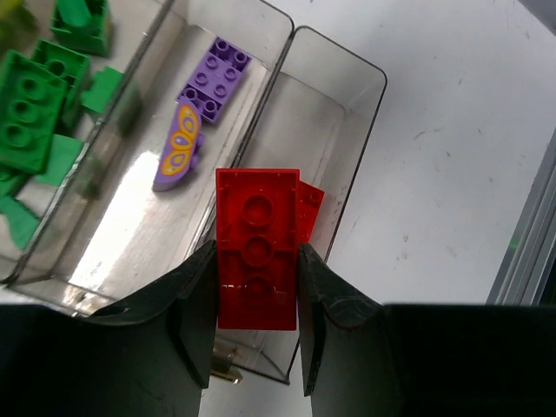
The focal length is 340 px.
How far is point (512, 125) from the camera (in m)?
0.364
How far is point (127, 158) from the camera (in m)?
0.249
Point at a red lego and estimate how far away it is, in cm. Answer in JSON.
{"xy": [257, 242], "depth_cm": 13.7}
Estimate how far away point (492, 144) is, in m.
0.352
